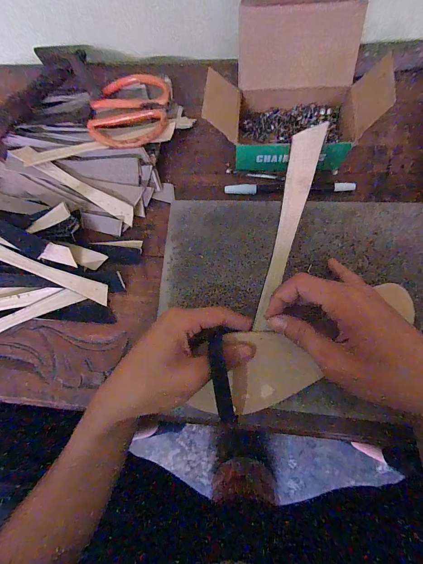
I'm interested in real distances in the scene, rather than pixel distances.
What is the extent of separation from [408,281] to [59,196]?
400 mm

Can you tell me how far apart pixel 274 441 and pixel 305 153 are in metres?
0.647

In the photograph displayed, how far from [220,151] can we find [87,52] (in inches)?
8.92

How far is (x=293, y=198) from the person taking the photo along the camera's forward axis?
0.647ft

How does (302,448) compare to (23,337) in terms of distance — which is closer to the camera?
(23,337)

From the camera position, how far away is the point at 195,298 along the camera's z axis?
292mm

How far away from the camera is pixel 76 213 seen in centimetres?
32.4

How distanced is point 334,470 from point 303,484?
2.97 inches

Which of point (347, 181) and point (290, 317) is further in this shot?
point (347, 181)

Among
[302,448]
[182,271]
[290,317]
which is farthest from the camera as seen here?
[302,448]

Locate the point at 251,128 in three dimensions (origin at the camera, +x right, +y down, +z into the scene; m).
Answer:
(0.048, -0.185, 0.331)

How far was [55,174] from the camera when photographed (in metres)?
0.332

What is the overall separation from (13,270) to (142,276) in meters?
0.141

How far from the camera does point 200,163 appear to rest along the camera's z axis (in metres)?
0.341

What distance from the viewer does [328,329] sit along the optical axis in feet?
0.664

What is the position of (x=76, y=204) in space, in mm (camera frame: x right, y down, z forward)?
(-159, -91, 325)

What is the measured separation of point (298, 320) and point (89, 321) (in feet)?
0.753

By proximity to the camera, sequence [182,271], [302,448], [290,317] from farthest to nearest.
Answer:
[302,448]
[182,271]
[290,317]

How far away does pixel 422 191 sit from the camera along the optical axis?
298 mm

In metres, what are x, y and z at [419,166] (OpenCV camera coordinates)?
(0.233, -0.129, 0.308)

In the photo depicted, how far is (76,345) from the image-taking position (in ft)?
1.030

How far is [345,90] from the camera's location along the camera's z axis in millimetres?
293

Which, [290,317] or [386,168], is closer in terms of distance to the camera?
[290,317]
